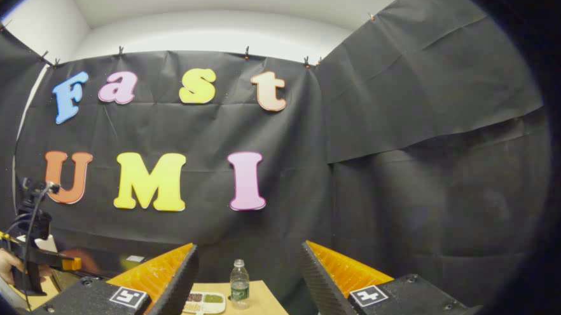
Operator: Estimate the camera's range to the surface at (275, 65). Answer in a sentence.
Robot: In this image, the depth of the surface at (275, 65) is roughly 108.3 cm.
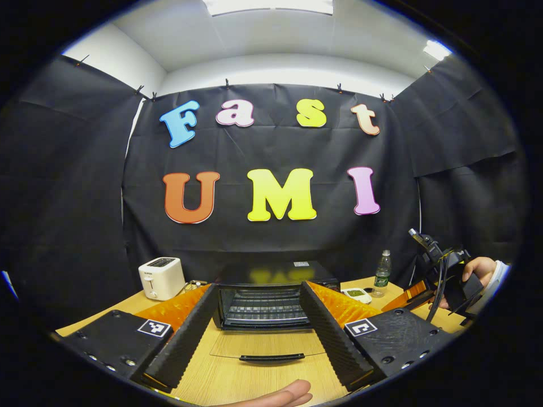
Operator: Estimate the camera's range to the surface at (375, 207). Answer in a sentence.
Robot: In this image, the depth of the surface at (375, 207) is roughly 85.1 cm.
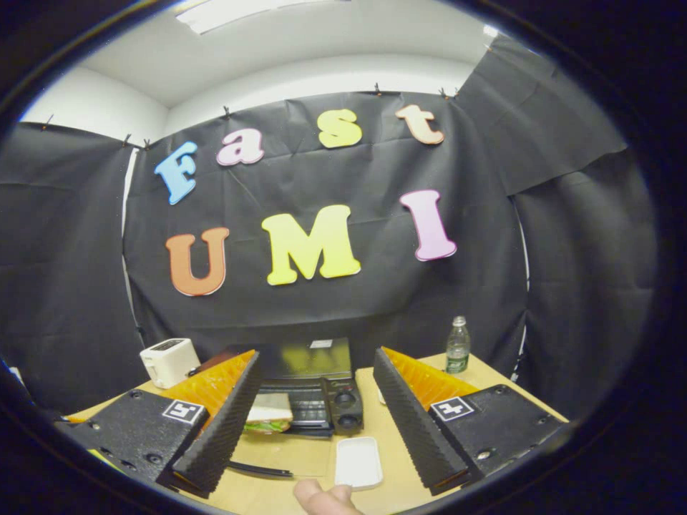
Operator: Estimate the camera's range to the surface at (476, 126). Answer in a sentence.
Robot: In this image, the depth of the surface at (476, 126) is roughly 78.9 cm.
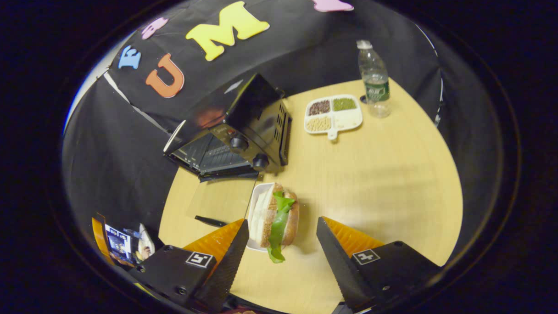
Operator: Estimate the camera's range to the surface at (336, 121). Answer in a sentence.
Robot: In this image, the depth of the surface at (336, 121) is roughly 35.0 cm.
